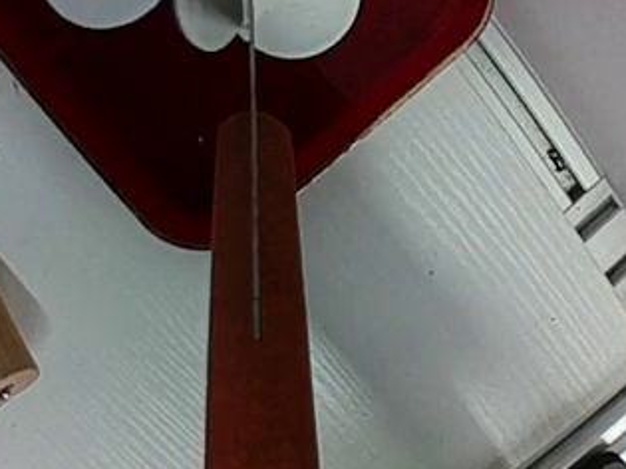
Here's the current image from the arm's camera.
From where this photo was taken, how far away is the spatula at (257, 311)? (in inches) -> 3.8
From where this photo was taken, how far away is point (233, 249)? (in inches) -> 4.2
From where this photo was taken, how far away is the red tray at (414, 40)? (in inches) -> 10.2
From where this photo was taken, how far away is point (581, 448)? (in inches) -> 12.0
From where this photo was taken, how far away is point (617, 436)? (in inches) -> 11.9
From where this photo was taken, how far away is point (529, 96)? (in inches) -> 11.1
